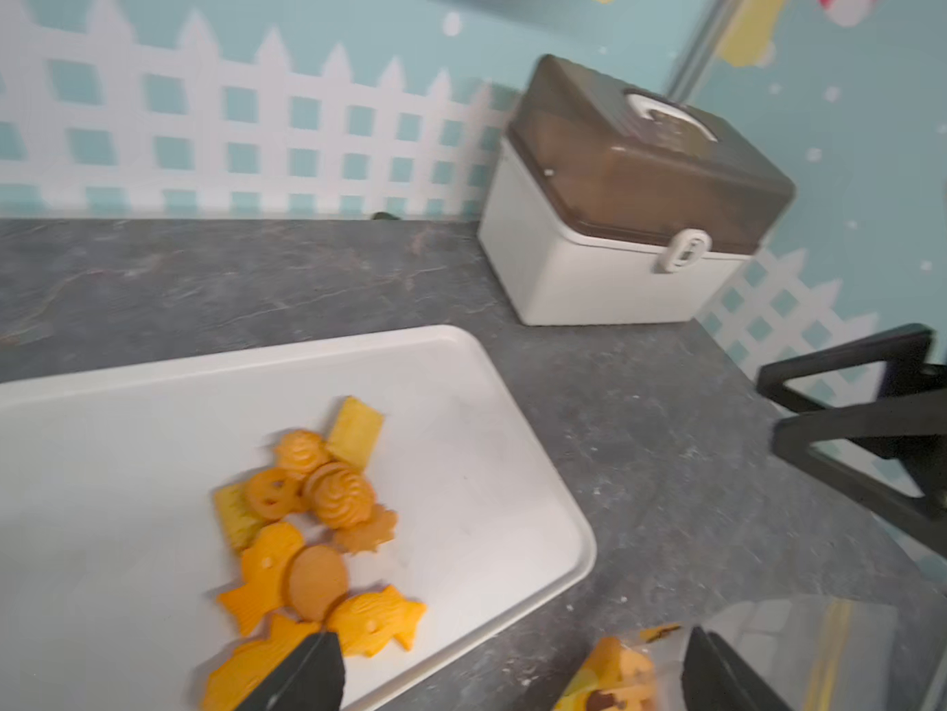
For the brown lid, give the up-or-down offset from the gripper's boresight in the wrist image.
up 7.5 cm

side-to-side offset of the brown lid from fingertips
right 12.4 cm

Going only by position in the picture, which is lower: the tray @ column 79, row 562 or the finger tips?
the finger tips

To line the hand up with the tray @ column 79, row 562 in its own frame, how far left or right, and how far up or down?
left 24.6 cm, down 10.9 cm

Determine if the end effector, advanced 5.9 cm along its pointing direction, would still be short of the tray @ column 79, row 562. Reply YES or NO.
YES

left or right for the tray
left

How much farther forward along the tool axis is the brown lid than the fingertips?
roughly 41.0 cm

